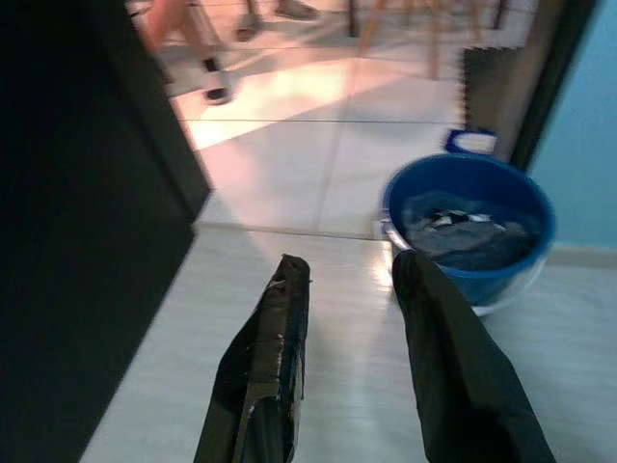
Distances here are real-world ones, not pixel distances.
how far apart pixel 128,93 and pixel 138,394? 626 millimeters
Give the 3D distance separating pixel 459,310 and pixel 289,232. 977 millimeters
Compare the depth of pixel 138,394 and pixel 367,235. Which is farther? pixel 367,235
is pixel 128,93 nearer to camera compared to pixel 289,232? yes
